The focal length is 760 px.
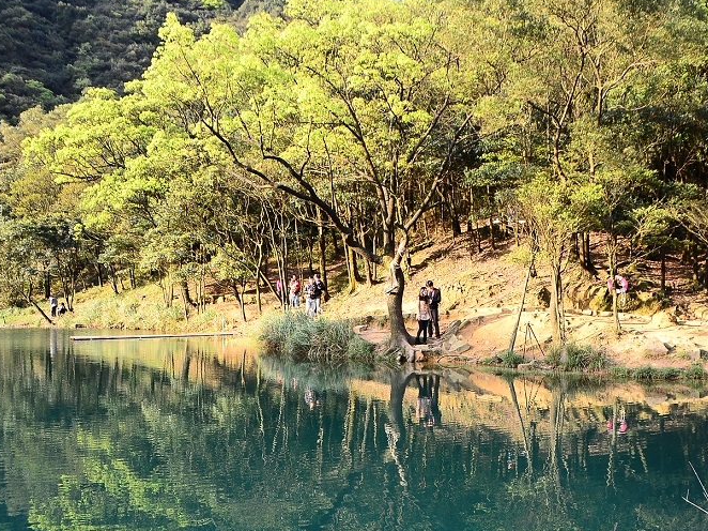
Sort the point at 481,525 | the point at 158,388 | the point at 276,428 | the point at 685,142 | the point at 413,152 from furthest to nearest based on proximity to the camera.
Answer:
the point at 685,142 > the point at 413,152 > the point at 158,388 > the point at 276,428 > the point at 481,525

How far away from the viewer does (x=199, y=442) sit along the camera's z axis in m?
10.7

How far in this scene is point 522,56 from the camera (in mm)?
18837

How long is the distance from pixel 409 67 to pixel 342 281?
15.7 meters

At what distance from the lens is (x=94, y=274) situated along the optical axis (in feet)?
144

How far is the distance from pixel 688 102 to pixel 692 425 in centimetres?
1141

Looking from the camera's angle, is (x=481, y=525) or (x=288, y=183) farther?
(x=288, y=183)

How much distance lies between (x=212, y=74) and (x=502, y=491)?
11444 mm

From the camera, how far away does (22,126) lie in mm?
51443

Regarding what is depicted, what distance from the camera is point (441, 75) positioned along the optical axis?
17.4 meters

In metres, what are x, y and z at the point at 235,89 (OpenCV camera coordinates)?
(-2.74, -4.07, 17.60)

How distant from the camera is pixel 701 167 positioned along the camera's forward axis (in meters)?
25.3

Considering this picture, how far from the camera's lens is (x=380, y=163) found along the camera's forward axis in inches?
764

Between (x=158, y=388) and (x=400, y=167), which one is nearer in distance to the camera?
(x=158, y=388)

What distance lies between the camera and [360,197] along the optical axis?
27342mm

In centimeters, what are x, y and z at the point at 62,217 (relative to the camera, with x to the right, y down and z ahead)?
(-1408, -230, 3639)

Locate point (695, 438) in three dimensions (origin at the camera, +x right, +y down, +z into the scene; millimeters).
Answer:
(4798, 2429, 10798)

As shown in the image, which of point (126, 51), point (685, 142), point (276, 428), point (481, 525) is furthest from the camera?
point (126, 51)

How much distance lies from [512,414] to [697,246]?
39.7ft

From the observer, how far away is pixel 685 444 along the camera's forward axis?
412 inches

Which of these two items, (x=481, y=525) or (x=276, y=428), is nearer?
(x=481, y=525)

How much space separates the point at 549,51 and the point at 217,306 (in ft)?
58.4

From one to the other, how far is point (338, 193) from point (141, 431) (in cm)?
1567
